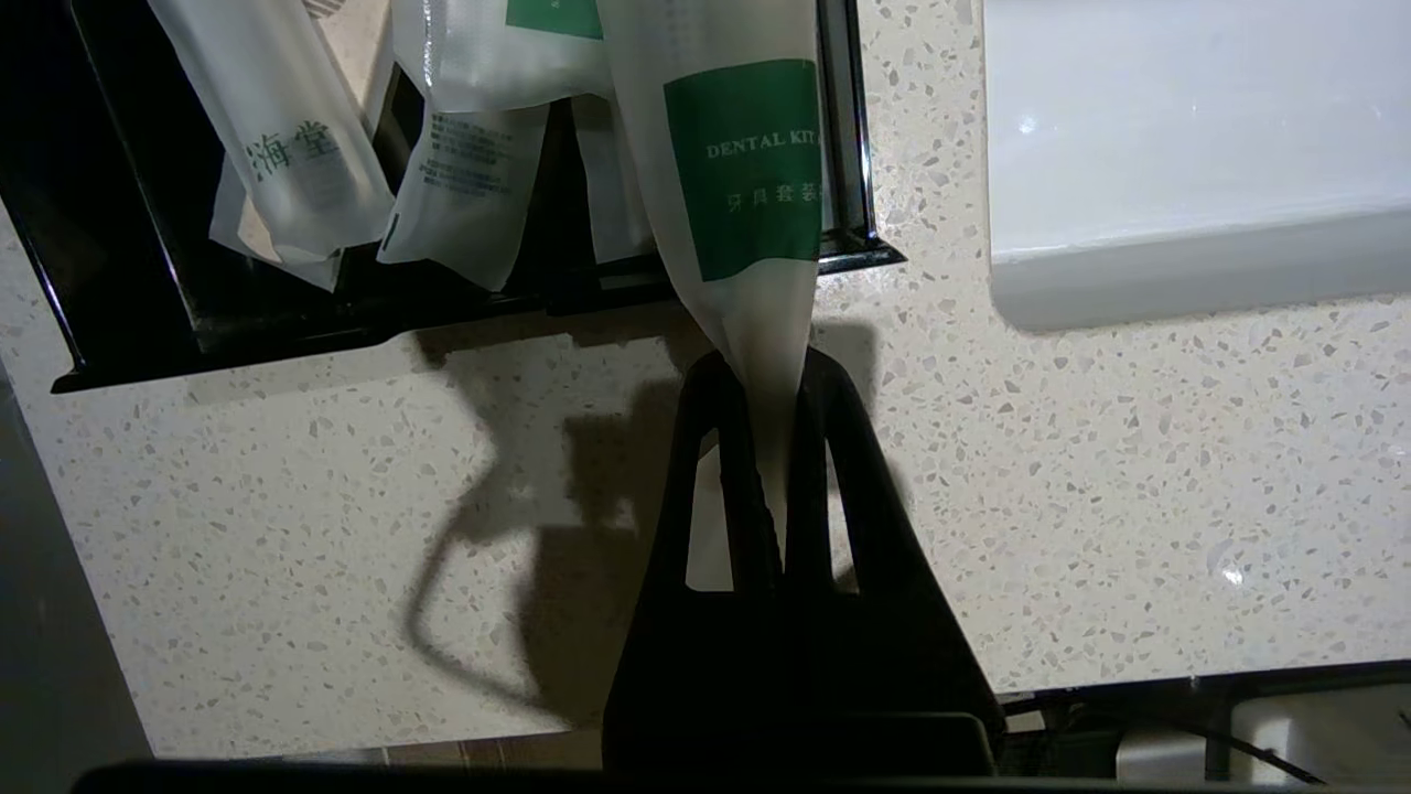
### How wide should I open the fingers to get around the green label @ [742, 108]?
approx. 0.021 metres

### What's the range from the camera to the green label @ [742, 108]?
approx. 0.101 metres

